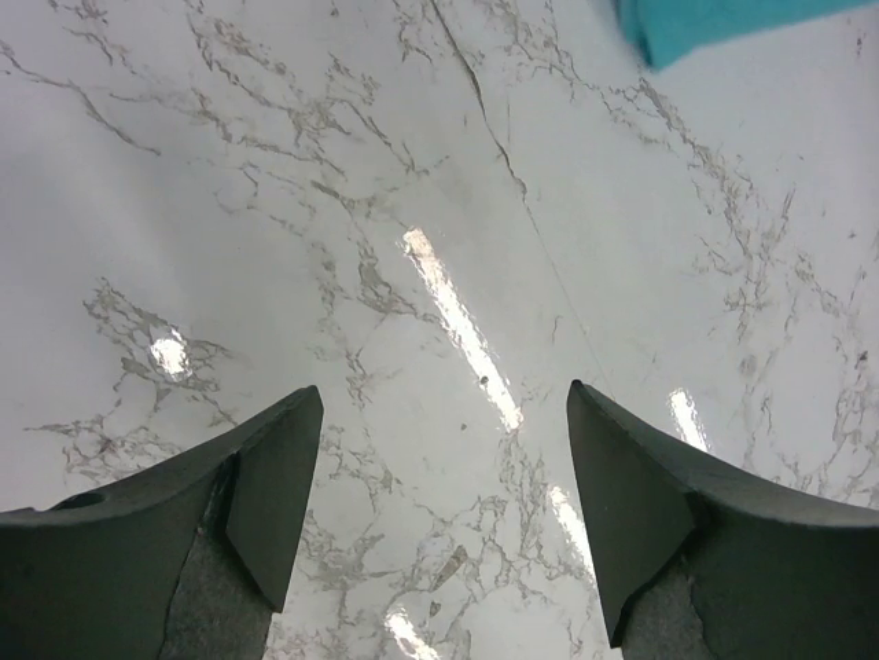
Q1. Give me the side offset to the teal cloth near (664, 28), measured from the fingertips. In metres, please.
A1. 0.09 m right

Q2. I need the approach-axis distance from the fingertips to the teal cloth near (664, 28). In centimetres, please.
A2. 16 cm

